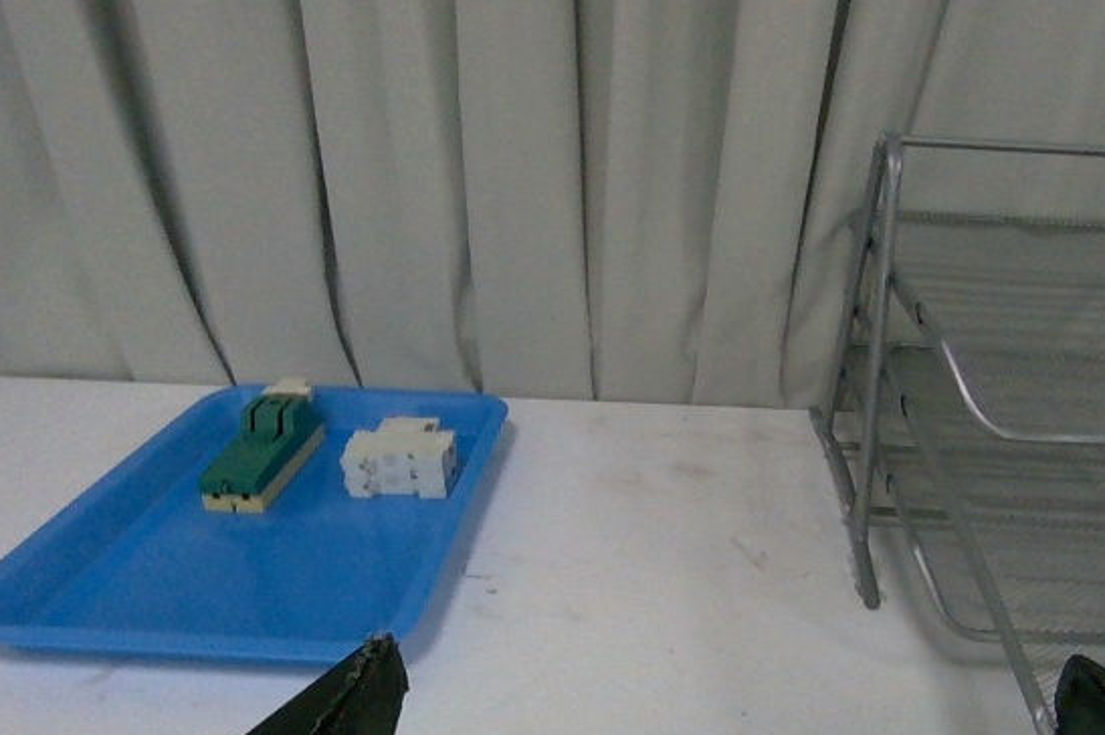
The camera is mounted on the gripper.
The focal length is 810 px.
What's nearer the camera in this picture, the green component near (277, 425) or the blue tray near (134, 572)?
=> blue tray
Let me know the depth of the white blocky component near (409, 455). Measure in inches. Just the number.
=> 22.7
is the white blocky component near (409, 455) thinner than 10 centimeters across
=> yes
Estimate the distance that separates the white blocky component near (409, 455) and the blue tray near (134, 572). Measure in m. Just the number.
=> 0.192
